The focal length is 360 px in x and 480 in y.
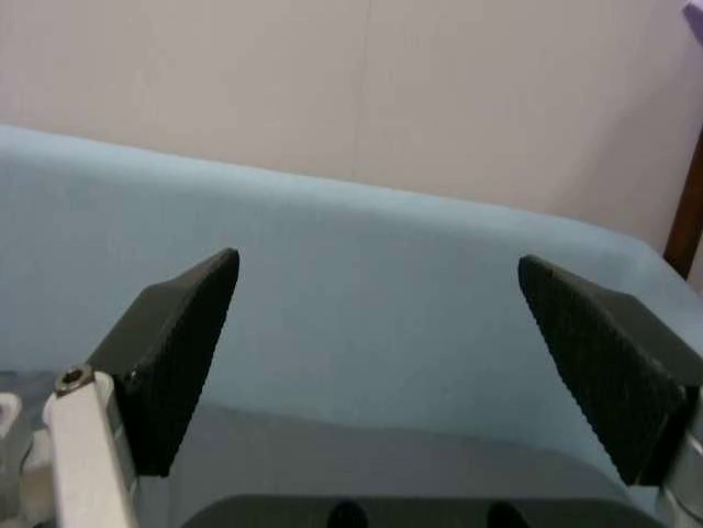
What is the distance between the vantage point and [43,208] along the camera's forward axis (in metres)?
0.376

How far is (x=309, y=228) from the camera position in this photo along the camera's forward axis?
38.3 cm

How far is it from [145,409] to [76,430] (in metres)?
0.012

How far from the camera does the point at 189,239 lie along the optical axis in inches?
15.07

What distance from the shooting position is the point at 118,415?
0.071m

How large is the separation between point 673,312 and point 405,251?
31.1 centimetres

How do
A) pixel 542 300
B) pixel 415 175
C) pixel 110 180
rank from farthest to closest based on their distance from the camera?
pixel 415 175, pixel 110 180, pixel 542 300

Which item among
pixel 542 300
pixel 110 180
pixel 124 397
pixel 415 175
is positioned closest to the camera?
pixel 124 397

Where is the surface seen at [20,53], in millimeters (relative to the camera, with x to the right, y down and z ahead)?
(-451, -219, 487)

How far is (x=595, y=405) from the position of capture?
92mm

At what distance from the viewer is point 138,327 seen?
8.5 cm

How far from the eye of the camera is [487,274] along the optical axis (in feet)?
1.283

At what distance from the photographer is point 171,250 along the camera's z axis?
383 millimetres

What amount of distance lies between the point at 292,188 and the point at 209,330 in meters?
0.297

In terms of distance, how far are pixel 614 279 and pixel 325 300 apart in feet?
1.078

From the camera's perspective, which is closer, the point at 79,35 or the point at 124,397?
the point at 124,397

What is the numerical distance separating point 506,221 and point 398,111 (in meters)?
0.202

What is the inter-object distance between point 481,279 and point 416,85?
239 mm

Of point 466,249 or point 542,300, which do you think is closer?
point 542,300

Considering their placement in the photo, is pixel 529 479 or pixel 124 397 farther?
pixel 529 479

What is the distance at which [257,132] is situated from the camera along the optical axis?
0.513m

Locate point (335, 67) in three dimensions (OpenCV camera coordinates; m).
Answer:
(-0.017, -0.209, 0.499)

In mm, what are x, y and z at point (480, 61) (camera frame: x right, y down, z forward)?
(190, -219, 505)
